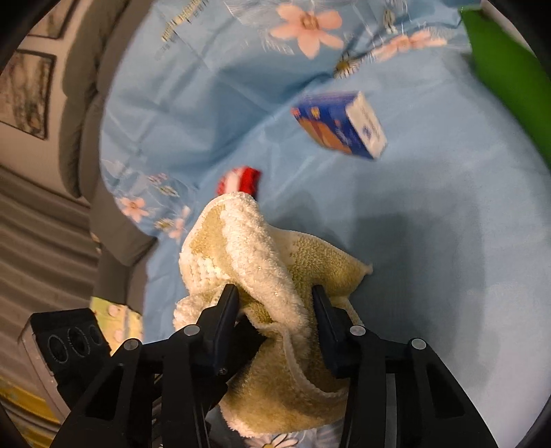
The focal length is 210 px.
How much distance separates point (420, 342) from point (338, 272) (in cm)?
6.3

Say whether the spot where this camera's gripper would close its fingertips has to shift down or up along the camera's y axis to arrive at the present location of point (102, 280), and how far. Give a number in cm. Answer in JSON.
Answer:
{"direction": "down", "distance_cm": 21.0}

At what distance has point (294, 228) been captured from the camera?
19.0 centimetres

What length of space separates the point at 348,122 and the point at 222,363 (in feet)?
0.50

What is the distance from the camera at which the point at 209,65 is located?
0.738 feet

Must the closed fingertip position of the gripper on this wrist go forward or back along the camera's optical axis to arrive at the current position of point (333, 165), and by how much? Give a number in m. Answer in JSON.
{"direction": "forward", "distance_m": 0.051}

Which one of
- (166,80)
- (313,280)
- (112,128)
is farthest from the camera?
(112,128)

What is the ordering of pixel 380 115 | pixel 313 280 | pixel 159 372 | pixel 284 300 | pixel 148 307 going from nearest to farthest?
1. pixel 159 372
2. pixel 284 300
3. pixel 313 280
4. pixel 380 115
5. pixel 148 307

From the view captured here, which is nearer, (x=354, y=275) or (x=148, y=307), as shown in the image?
(x=354, y=275)

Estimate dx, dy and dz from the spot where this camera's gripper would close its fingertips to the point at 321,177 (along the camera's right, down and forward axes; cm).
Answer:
(4.2, -8.9, 5.7)

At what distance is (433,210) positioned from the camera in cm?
10.3

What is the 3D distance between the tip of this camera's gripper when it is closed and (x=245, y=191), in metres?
0.16

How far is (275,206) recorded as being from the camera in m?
0.22

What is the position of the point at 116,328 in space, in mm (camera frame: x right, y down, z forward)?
(-785, 465, 772)

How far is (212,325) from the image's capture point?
0.260ft

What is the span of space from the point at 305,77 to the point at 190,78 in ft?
0.58

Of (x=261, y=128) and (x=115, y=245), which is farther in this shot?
(x=115, y=245)

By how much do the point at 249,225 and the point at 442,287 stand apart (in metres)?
0.11

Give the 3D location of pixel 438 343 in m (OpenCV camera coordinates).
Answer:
(0.088, 0.057, 0.077)

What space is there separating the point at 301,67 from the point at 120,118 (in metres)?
0.39

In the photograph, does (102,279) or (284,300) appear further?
(102,279)

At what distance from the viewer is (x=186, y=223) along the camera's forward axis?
42.7 centimetres

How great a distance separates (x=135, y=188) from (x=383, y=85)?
0.58m

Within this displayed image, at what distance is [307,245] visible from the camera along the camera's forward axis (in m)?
0.12

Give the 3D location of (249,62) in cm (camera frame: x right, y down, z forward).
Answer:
(-3.3, -23.5, 21.6)

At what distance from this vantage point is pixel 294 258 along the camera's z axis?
4.56 inches

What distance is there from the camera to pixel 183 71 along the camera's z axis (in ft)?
0.78
